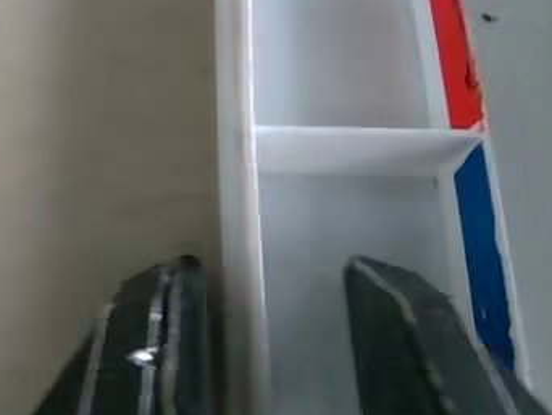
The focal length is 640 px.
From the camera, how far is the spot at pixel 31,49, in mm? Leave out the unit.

109

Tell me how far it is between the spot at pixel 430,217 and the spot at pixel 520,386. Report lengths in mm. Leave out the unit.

44

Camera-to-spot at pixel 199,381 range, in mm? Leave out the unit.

70

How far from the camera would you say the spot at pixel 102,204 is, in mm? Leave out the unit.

103

